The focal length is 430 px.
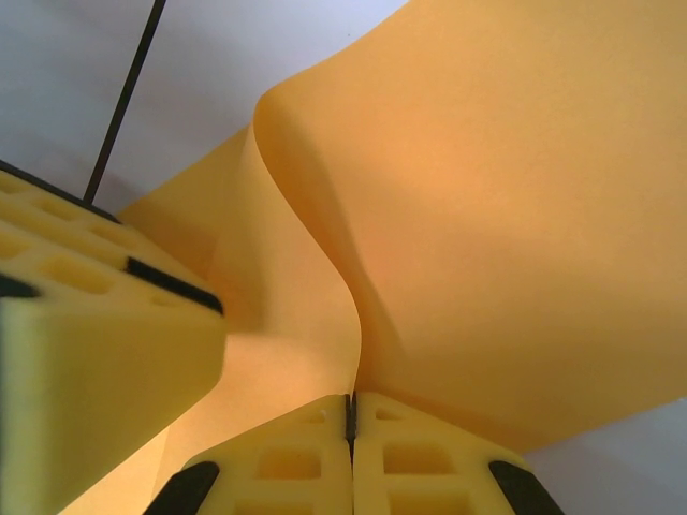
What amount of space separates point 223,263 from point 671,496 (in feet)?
0.34

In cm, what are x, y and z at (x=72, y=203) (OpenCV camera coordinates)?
(-6.2, -1.4, 9.6)

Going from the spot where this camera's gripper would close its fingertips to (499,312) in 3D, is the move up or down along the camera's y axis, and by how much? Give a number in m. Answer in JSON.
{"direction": "up", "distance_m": 0.024}

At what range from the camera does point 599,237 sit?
0.08 meters

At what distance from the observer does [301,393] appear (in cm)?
10.0

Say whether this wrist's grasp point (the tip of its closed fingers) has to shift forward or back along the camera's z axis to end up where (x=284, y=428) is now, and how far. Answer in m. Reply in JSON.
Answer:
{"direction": "back", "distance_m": 0.018}

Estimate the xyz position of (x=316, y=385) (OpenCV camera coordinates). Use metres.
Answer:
(-0.006, 0.029, 0.098)

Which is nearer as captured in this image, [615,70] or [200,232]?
[615,70]

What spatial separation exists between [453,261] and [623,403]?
0.135ft

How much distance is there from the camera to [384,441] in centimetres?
7.0

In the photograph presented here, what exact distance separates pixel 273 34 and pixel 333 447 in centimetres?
9.5

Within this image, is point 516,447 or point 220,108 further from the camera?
point 220,108

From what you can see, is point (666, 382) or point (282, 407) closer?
point (666, 382)

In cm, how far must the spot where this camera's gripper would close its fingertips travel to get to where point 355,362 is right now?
1.2

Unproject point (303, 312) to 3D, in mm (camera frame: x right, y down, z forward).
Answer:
(-9, 12, 99)

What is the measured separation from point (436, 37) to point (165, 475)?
12.8 cm

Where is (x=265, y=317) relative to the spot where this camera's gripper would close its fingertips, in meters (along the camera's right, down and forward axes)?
(-0.021, -0.021, 0.009)

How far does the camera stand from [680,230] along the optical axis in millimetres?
76

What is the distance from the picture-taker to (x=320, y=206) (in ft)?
0.33

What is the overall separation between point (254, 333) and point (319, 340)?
0.67 inches

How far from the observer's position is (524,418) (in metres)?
0.08

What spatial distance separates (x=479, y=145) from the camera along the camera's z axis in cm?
8.8

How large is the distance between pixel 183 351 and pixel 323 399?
0.03 metres

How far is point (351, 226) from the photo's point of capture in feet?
0.32

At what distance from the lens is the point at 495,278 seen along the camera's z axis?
0.09 metres
